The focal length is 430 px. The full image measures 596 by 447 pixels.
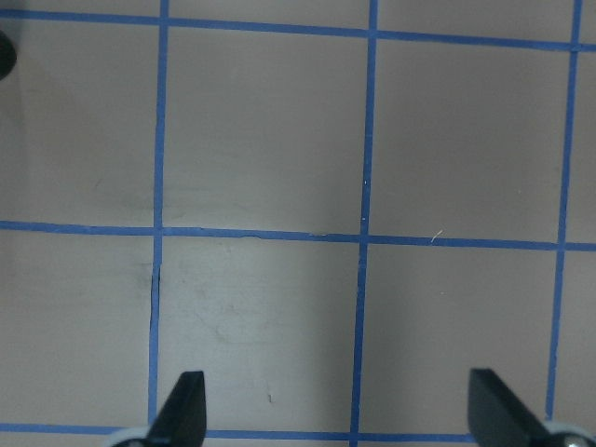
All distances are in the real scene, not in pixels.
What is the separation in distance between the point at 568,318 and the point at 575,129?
23.0 cm

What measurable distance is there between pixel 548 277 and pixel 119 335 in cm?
51.8

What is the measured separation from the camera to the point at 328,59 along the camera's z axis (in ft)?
1.65

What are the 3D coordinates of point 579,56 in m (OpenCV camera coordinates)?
(0.334, -0.200, 0.515)

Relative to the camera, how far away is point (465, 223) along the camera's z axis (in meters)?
0.52

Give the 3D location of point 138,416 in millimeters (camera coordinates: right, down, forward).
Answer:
(-194, 230, 509)

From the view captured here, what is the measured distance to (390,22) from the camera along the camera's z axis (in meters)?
0.50

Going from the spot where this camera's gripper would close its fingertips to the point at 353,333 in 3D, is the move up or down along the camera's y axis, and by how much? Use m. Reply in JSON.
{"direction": "down", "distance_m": 0.075}

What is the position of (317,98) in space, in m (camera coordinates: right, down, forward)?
(0.018, -0.146, 0.504)

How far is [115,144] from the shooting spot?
496 mm

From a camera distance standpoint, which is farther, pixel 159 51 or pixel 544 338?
pixel 544 338

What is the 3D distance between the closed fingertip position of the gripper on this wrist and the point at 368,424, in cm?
41.1

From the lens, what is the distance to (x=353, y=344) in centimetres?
51.7

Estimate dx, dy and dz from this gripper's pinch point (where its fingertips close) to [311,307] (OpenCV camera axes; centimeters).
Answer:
(-0.1, 4.3, 35.2)

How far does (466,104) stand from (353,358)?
331 millimetres

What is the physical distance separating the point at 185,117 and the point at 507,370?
0.49 metres

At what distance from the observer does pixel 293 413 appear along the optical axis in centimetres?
51.7

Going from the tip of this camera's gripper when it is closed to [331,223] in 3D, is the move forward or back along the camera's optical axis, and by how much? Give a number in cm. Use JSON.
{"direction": "forward", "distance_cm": 35.0}

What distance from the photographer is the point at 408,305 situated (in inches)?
20.38

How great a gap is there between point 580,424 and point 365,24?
1.821 feet

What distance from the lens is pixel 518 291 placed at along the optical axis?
0.52 metres

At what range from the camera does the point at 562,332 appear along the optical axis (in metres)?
0.53

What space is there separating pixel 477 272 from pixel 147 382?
0.41 metres
